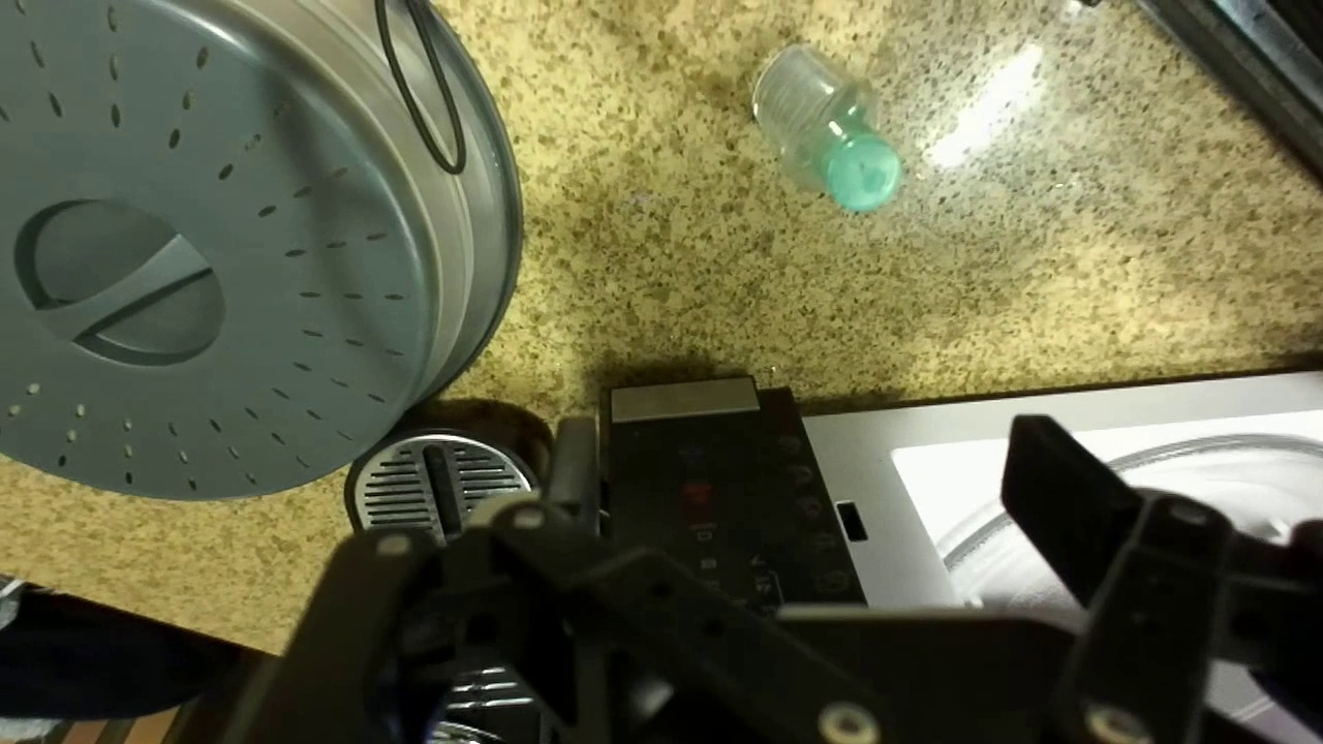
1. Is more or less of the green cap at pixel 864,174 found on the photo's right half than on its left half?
More
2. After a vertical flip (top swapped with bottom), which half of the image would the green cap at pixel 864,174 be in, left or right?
Right
